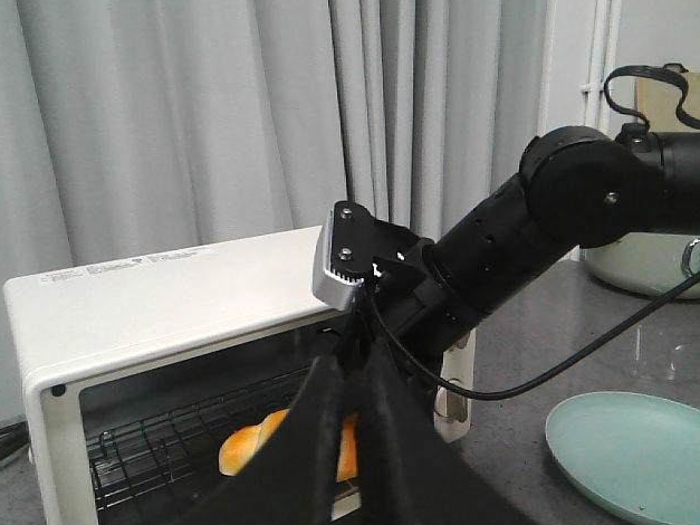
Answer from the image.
<question>Say the depth of the spot at 347,344. Use a full sentence.</question>
<answer>In this image, the depth of the spot at 347,344 is roughly 38.6 centimeters.</answer>
<question>camera to the spot at 559,98 distance pls
Use a full sentence.</question>
<answer>The estimated depth of the spot at 559,98 from the camera is 102.5 centimeters.</answer>
<question>Camera-to-spot at 255,142 range? Use a full sentence.</question>
<answer>The distance from the camera to the spot at 255,142 is 68.0 centimeters.</answer>
<question>Please determine how far apart the spot at 253,497 and the spot at 559,98 are. Use a full sentence.</question>
<answer>The segment joining the spot at 253,497 and the spot at 559,98 has a length of 109.3 centimeters.</answer>
<question>How far back from the lens is the spot at 253,497? Use a full sentence.</question>
<answer>The image puts the spot at 253,497 at a depth of 6.6 centimeters.</answer>
<question>What's the distance to the spot at 651,266 from the camera position? Use a full sentence.</question>
<answer>From the viewpoint of this photo, the spot at 651,266 is 89.7 centimeters away.</answer>
<question>At what distance from the camera does the spot at 41,64 appear? Use a full sentence.</question>
<answer>The distance from the camera to the spot at 41,64 is 57.2 centimeters.</answer>
